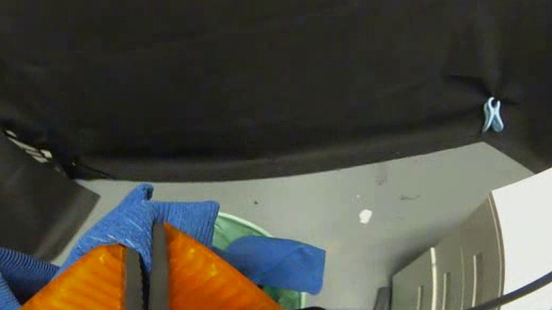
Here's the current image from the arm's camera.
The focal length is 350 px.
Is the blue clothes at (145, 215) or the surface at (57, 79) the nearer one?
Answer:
The blue clothes at (145, 215)
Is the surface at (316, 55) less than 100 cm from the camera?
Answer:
Yes
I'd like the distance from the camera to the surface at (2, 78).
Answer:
68.0 cm
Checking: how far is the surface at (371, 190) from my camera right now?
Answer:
108.4 cm
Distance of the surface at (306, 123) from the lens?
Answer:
98.9 cm
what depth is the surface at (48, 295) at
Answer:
8.2 cm
